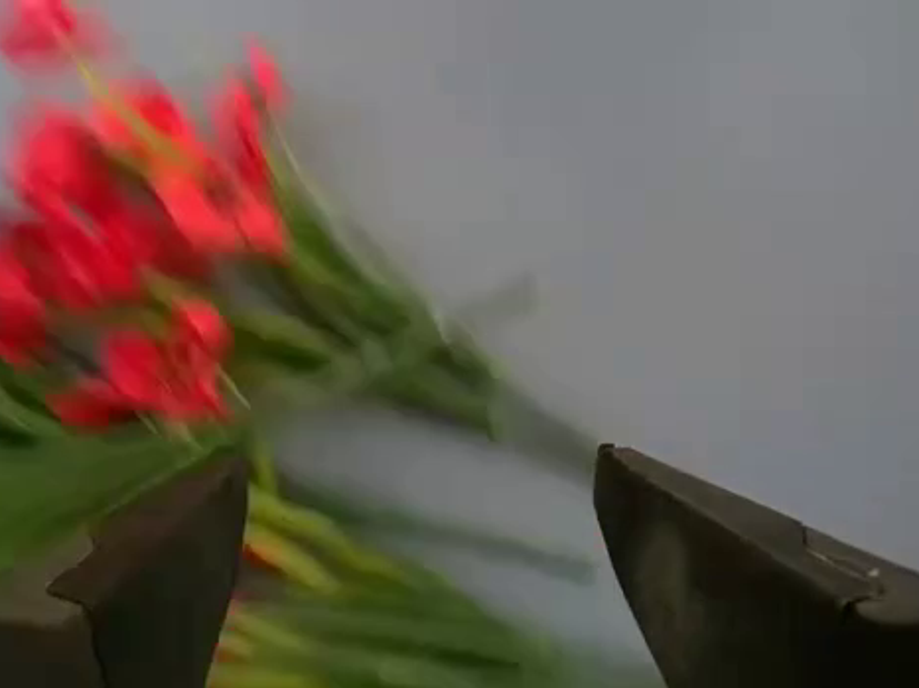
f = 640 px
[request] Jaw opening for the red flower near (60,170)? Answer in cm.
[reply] 2.9 centimeters
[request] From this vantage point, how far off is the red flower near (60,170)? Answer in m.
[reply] 0.204 meters
